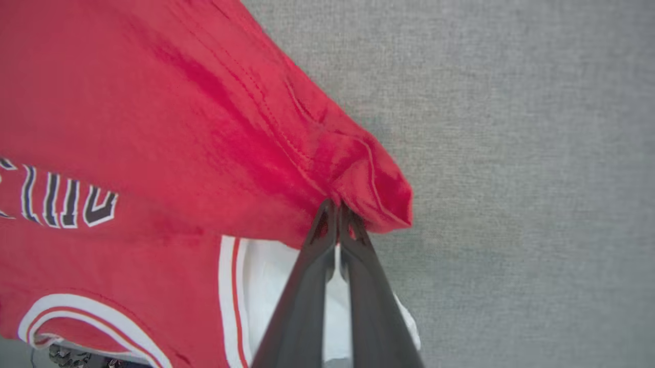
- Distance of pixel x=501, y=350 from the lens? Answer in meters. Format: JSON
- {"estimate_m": 0.154}
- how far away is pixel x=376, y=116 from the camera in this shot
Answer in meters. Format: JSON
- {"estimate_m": 0.123}
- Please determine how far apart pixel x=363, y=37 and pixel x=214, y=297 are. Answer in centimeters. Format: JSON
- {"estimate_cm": 16.4}
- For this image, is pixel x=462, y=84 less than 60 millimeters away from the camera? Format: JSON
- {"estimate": false}
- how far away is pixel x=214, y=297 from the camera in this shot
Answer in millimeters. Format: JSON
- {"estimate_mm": 149}
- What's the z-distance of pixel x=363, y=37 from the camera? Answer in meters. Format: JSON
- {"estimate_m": 0.116}
